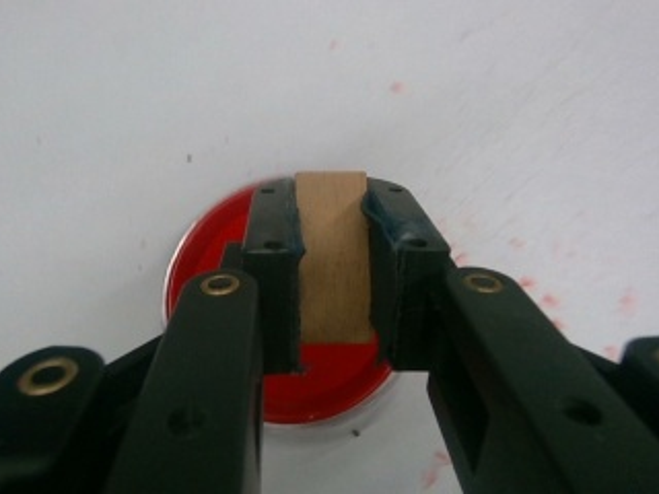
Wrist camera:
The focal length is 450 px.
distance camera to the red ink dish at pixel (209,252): 144 mm
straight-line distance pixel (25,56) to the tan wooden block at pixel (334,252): 170 mm
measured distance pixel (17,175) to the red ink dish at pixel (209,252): 86 mm
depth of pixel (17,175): 162 mm
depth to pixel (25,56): 179 mm
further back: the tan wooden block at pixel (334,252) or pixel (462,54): pixel (462,54)
